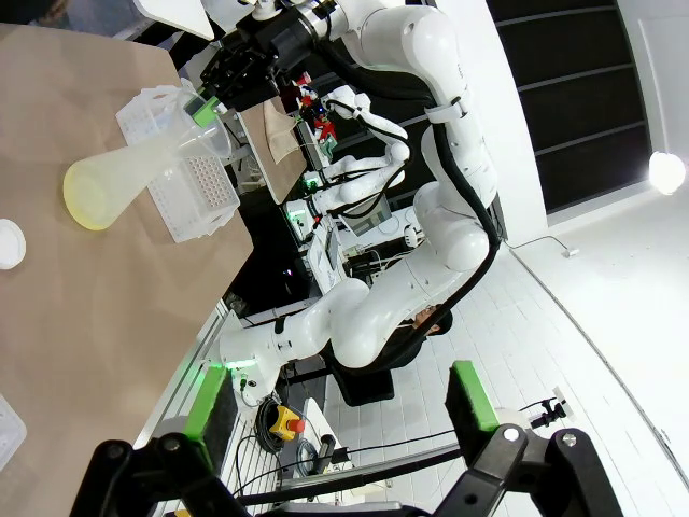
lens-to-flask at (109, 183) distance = 0.413 metres
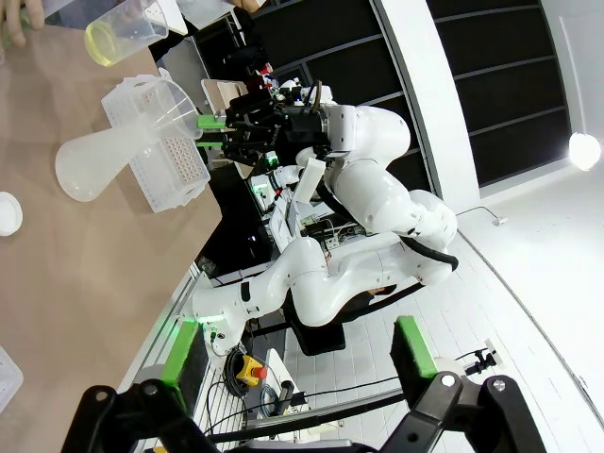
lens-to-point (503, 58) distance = 3.959 metres
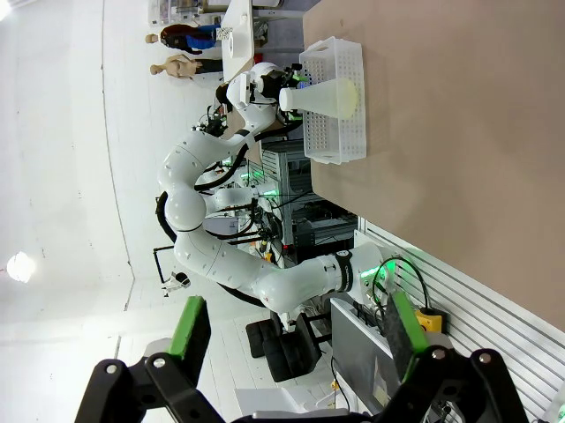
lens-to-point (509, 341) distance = 0.505 metres
